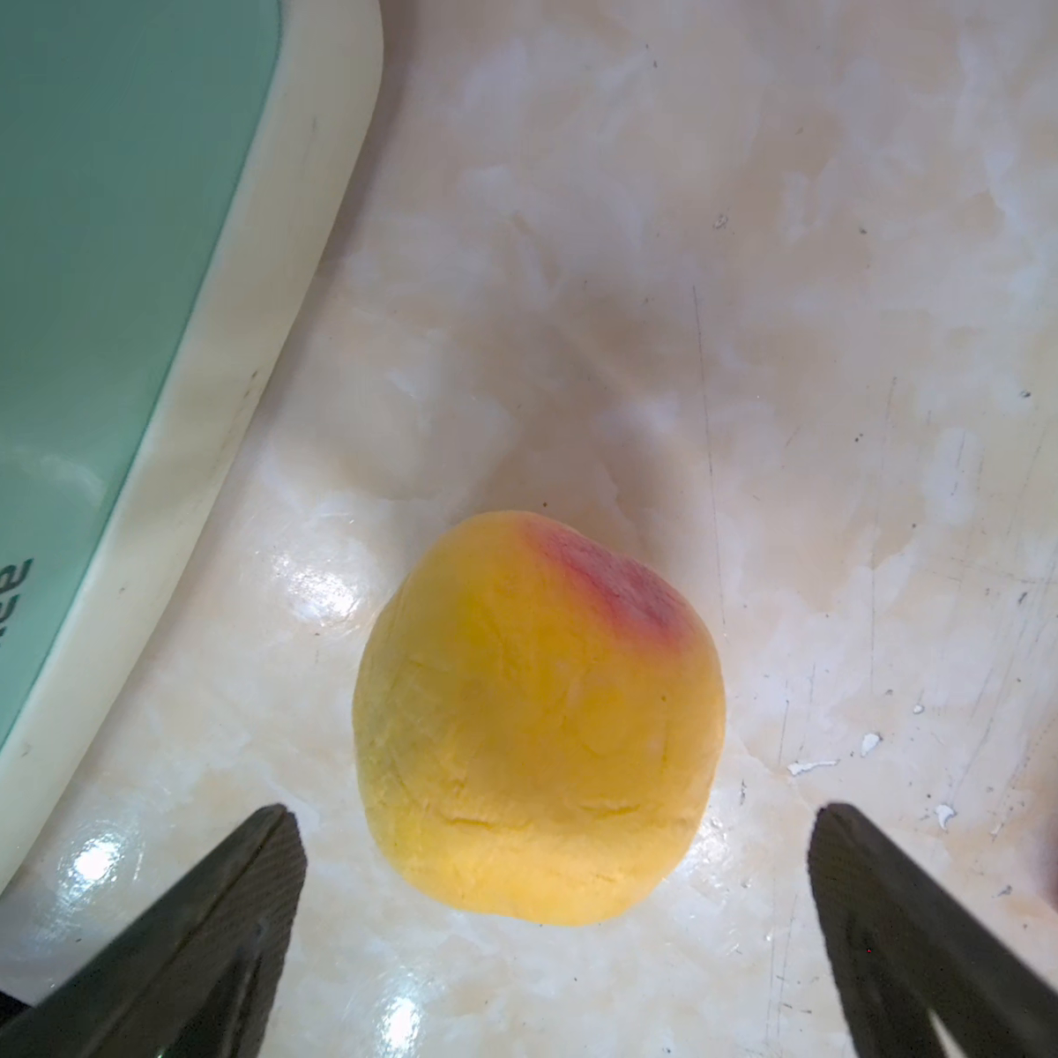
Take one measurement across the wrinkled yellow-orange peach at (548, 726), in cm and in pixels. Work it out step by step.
Actual size ≈ 6.8 cm
Opposite edges: (358, 672), (714, 773)
Size in pixels = √((714 − 358)² + (773 − 672)²) = 370 px
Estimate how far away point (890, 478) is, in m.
0.159
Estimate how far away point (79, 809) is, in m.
0.177
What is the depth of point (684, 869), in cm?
18.5
